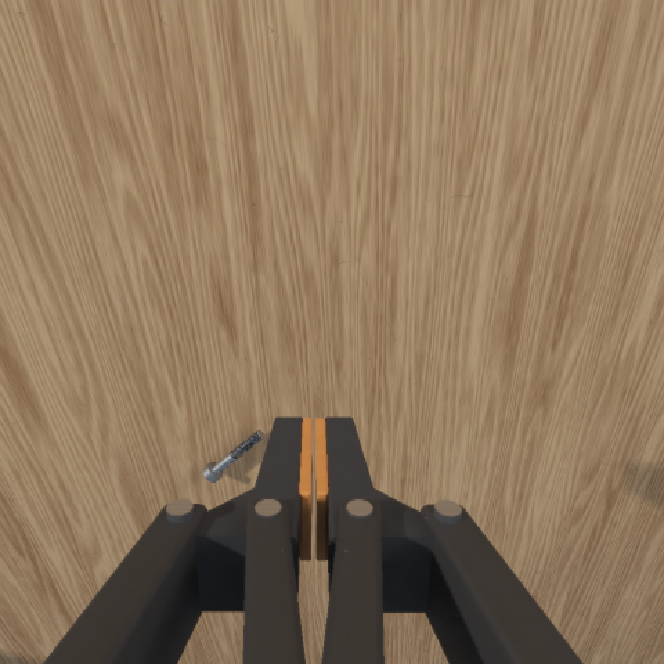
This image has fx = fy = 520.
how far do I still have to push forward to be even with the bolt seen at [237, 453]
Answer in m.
0.107 meters.

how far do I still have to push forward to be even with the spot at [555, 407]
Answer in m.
0.125 meters.

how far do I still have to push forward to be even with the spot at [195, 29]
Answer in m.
0.071 meters.

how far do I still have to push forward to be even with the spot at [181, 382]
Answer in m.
0.102 meters.

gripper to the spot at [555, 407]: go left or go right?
Right, no doubt.

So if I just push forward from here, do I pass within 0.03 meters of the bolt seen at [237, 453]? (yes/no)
No

